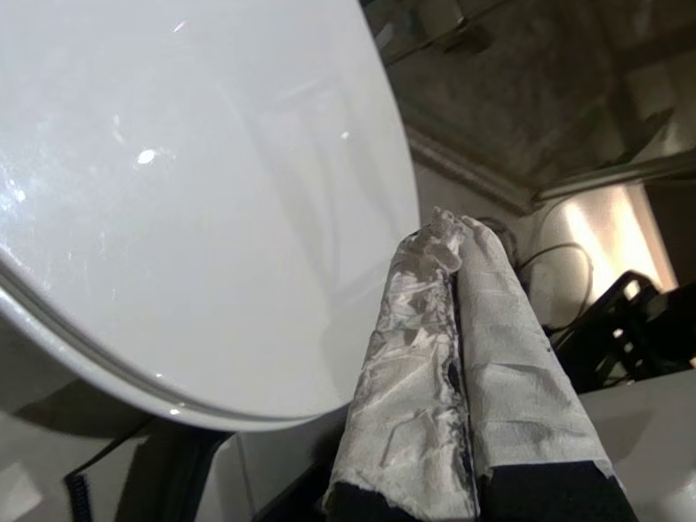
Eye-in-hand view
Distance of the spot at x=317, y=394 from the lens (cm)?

44.4 cm

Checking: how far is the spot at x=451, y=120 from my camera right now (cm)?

107.3 cm

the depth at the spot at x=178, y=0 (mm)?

417 mm

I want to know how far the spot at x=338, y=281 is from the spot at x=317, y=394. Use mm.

93 mm

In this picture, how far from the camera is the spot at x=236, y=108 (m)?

0.437 m

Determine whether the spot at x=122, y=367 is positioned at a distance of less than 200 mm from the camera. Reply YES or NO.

NO

